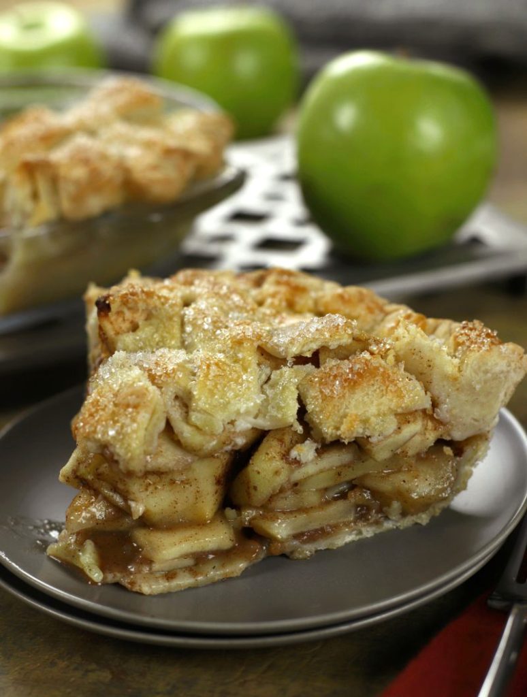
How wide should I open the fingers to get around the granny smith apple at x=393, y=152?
7.8 cm

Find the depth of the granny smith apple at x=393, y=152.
57.0 cm

